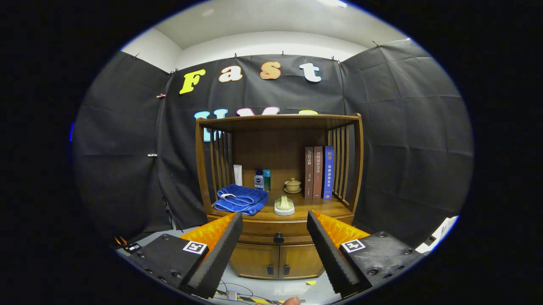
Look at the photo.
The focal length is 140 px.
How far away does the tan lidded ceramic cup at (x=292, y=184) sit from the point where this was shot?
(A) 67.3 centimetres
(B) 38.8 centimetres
(A) 67.3 centimetres

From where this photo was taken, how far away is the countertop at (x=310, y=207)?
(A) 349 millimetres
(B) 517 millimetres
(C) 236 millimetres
(B) 517 millimetres

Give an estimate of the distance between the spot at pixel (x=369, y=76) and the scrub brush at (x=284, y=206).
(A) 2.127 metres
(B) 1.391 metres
(B) 1.391 metres

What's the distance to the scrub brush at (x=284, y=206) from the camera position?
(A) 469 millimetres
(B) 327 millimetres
(A) 469 millimetres

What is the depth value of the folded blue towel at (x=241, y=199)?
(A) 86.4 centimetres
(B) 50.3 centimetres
(B) 50.3 centimetres

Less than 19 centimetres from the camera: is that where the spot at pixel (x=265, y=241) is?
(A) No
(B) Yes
(A) No

